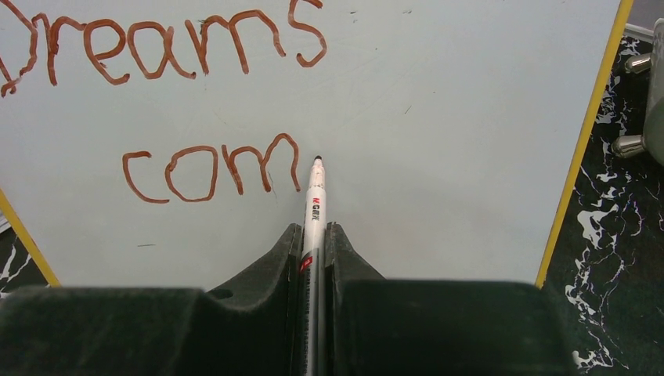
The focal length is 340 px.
Along the camera's viewing axis, pixel (245, 250) is 227 mm out.
From the viewpoint of this photo, pixel (5, 264) is 306 mm away.
The distance between the camera and pixel (175, 87) comes out to 176 mm.
The z-distance from the camera to pixel (577, 304) is 310 mm.
The distance between the camera and pixel (291, 277) comes out to 96 mm.
The camera depth at pixel (569, 189) is 217 mm.
In this image, the depth of pixel (604, 175) is roughly 361 mm.
